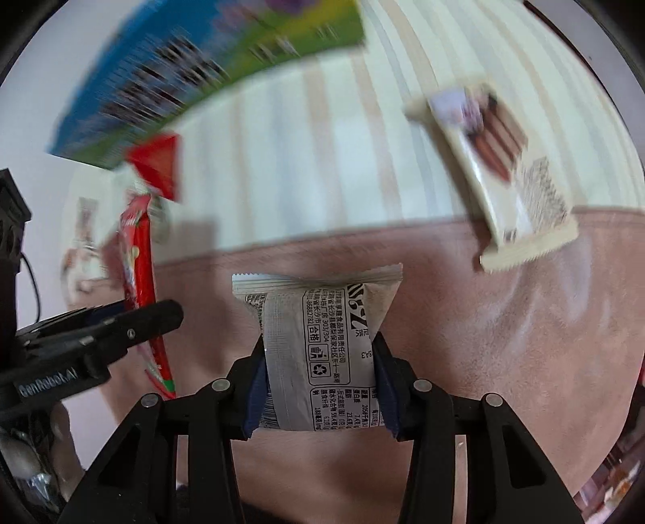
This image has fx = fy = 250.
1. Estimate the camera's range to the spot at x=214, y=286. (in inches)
7 in
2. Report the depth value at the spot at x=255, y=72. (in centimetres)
14 cm
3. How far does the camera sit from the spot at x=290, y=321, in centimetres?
10 cm
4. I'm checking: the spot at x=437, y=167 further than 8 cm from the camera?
yes
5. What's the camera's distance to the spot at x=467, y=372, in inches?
5 in
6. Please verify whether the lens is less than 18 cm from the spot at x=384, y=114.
yes
